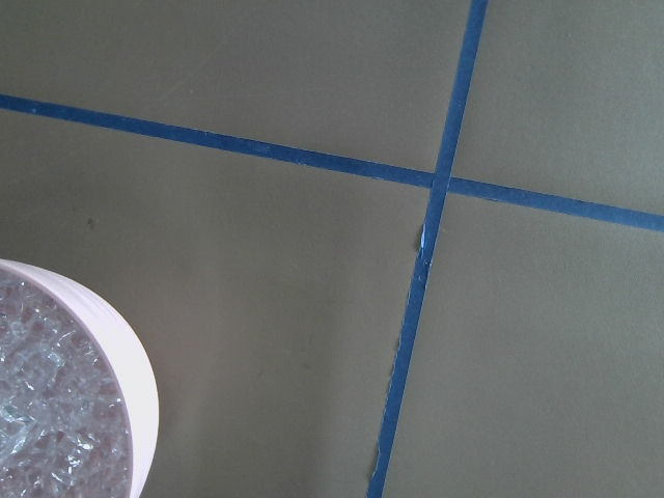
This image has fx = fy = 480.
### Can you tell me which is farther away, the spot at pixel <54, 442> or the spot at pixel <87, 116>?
The spot at pixel <87, 116>.

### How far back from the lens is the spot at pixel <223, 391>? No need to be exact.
About 336 mm.

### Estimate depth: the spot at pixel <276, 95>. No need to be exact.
About 324 mm.

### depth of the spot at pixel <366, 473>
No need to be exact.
About 329 mm.

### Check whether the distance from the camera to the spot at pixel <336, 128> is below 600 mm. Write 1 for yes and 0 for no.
1

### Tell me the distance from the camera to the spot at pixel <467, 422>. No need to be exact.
About 322 mm.

